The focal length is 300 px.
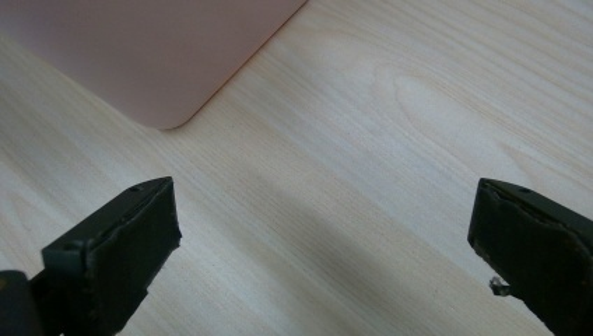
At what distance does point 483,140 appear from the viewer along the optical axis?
16.5cm

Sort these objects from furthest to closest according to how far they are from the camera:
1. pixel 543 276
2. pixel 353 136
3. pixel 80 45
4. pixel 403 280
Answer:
1. pixel 353 136
2. pixel 403 280
3. pixel 80 45
4. pixel 543 276

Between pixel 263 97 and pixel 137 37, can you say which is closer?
pixel 137 37

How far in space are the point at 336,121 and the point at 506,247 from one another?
0.363ft

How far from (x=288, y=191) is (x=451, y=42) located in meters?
0.132

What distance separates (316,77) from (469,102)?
88 mm

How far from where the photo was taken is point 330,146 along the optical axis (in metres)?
0.168

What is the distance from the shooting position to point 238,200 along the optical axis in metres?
0.163

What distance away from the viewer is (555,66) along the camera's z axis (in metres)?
0.174

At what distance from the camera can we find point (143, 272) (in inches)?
2.89

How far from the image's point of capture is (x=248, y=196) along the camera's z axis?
16.3 cm

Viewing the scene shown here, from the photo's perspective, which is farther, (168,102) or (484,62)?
(484,62)

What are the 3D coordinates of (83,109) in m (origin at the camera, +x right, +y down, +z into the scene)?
(-0.129, -0.036, 0.183)

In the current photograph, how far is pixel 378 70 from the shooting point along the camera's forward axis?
0.179 meters

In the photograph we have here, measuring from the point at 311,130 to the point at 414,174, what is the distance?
0.199 feet

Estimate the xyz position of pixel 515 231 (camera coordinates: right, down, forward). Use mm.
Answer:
(54, 15, 73)

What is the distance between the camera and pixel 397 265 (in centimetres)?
15.0

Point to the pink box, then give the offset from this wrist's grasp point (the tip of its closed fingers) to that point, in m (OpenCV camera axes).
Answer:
(141, 58), offset (-0.072, -0.054, 0.012)
